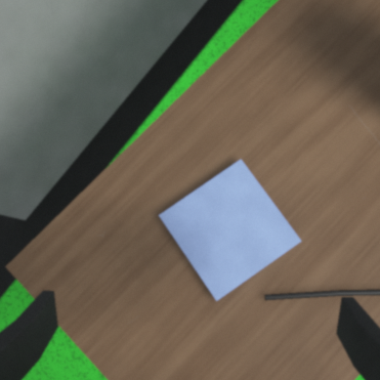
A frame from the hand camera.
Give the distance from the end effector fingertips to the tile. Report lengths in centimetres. around 10.8 centimeters
